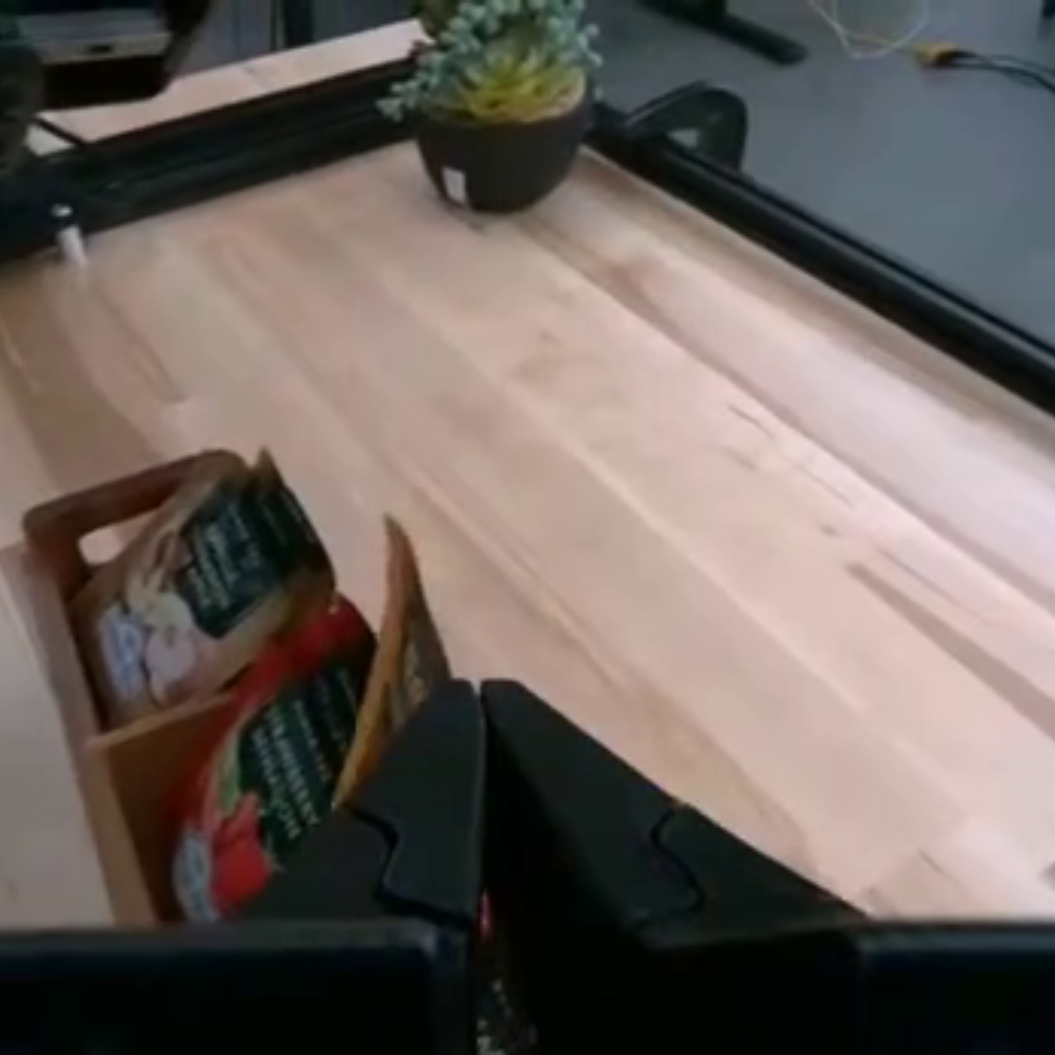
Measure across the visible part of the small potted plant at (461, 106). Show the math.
Real span ~ 11.2 cm
Edge pixels: (381, 106), (591, 106)
Span in pixels = 591 - 381 = 210 px
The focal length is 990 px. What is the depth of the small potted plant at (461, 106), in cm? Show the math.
Depth = focal length * real span / span in pixels = 990 * 11.2 / 210 = 52.8 cm
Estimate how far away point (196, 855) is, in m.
0.26
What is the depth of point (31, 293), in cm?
51.3
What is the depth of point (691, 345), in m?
0.46
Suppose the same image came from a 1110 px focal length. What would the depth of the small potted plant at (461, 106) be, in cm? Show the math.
Depth = focal length * real span / span in pixels = 1110 * 11.2 / 210 = 59.2 cm
